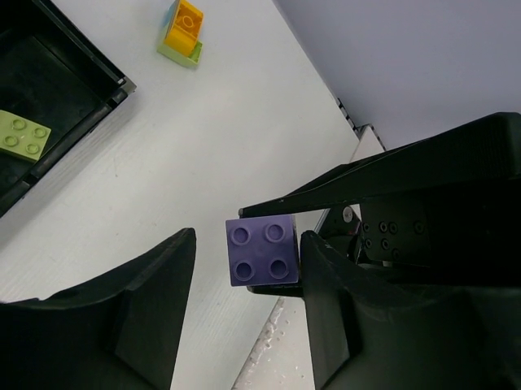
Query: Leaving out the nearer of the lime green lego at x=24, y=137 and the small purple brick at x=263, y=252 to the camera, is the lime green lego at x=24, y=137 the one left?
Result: Yes
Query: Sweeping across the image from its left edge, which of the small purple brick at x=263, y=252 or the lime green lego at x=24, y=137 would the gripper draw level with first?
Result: The lime green lego
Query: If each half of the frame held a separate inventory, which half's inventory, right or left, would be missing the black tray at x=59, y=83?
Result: Right
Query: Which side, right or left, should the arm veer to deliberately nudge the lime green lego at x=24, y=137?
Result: Left
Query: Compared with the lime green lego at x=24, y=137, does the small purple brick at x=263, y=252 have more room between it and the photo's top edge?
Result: Yes
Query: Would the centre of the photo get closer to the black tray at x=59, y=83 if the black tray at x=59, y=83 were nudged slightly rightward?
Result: Yes
